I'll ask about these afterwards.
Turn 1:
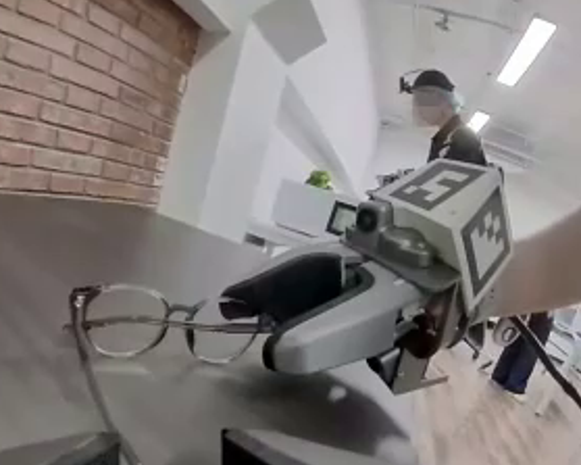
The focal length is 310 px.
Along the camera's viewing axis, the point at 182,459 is 12.0cm out.
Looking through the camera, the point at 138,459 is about 10.8cm away.
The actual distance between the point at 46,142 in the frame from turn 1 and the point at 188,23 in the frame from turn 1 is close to 70.7cm.
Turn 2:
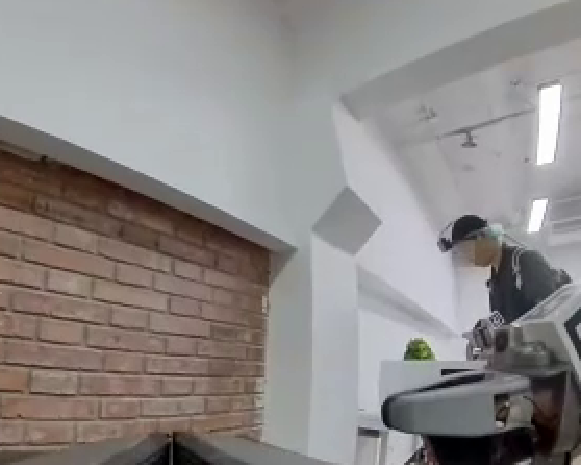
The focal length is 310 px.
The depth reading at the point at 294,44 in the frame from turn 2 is 178.5cm.
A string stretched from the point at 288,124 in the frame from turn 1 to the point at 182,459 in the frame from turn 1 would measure 229.1cm.
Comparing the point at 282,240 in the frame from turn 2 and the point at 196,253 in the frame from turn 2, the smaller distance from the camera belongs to the point at 196,253 in the frame from turn 2.
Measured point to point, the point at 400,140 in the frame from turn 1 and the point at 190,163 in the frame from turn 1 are 541.4cm apart.
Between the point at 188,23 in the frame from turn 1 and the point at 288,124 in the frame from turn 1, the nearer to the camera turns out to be the point at 188,23 in the frame from turn 1.
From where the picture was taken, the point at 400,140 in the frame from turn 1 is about 580.0cm away.
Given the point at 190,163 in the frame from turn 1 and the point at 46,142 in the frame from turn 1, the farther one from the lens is the point at 190,163 in the frame from turn 1.
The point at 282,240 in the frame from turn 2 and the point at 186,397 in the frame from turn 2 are 64.8cm apart.
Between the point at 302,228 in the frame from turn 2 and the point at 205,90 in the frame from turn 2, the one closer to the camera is the point at 205,90 in the frame from turn 2.
